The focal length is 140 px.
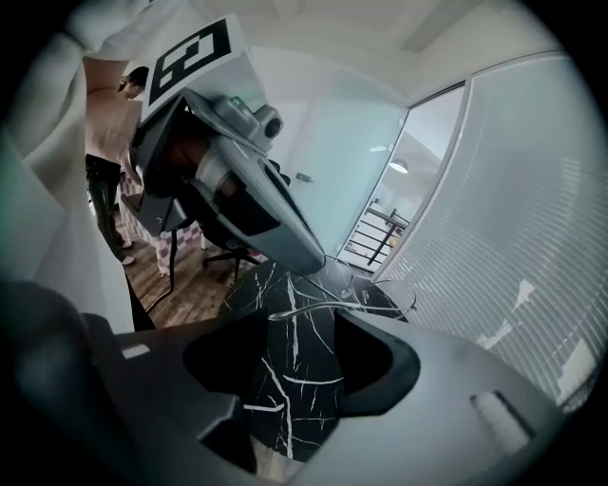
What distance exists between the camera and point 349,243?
2.279m

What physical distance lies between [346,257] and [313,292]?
193.3 centimetres

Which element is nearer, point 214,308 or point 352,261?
point 214,308

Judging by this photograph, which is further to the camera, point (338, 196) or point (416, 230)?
point (338, 196)

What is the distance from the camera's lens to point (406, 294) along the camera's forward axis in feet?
2.244

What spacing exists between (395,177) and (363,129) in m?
0.985

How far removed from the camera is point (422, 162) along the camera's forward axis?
165.5 centimetres

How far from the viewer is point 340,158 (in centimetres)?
144.3

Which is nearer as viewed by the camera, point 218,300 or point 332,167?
point 218,300

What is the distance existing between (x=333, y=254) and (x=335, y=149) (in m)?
1.338

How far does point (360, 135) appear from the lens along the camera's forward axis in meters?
1.308

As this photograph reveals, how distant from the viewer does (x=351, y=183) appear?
5.098 feet

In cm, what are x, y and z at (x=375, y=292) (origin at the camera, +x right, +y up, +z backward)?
(36.9, -27.7, -68.0)

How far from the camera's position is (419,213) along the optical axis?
30.25 inches

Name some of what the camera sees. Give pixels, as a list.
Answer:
- thin wire glasses (305,308)

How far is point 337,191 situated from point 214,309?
1.678m

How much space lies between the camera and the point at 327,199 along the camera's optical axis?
1654mm

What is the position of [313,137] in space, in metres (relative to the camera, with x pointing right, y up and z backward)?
(0.100, 1.116, -1.366)
